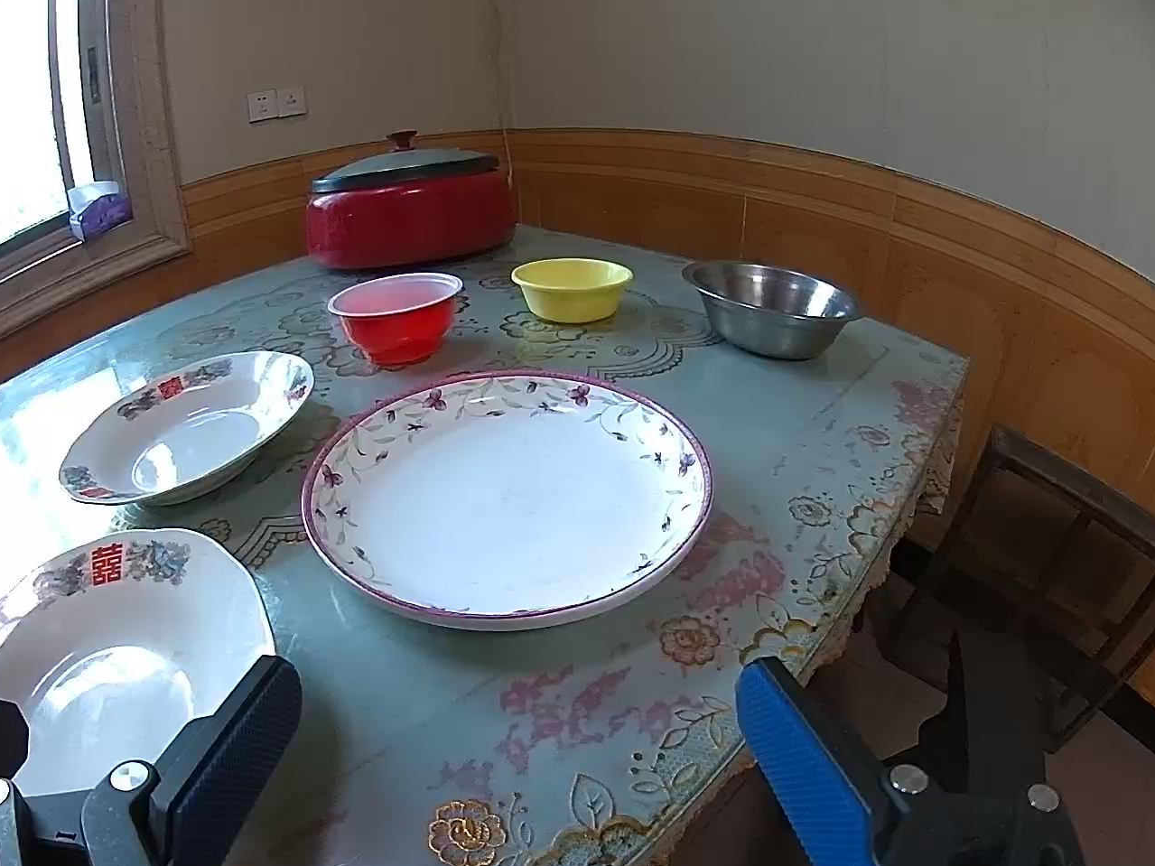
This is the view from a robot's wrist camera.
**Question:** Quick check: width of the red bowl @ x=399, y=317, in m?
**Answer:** 0.094

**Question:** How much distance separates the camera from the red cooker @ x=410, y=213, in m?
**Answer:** 0.672

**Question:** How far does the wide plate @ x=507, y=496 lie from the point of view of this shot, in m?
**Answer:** 0.296

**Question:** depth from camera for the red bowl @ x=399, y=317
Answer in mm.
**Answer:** 410

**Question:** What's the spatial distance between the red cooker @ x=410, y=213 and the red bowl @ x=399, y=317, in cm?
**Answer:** 36.2

